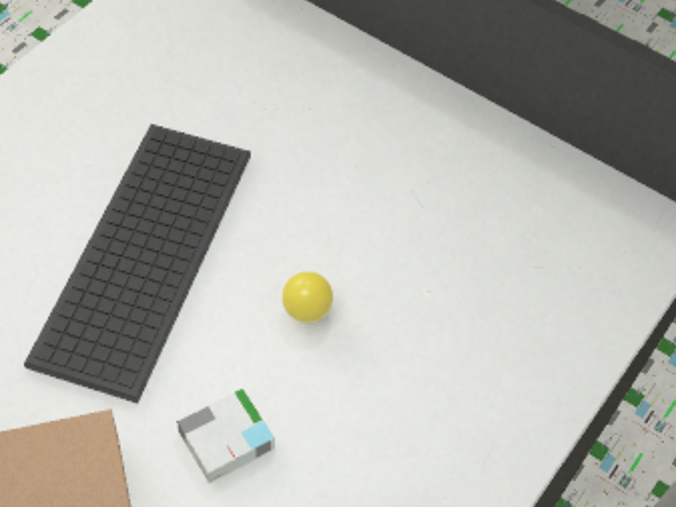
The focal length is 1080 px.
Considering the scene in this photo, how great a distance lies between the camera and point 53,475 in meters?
1.007

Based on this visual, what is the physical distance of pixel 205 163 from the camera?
1296 mm

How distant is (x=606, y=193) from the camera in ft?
4.368

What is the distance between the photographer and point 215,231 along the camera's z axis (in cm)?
125.3

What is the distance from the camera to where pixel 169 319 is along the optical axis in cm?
117.2

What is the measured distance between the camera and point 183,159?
4.258 feet

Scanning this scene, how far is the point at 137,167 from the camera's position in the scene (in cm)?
128.6

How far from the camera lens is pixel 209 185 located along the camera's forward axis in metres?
1.282

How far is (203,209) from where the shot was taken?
125.7cm
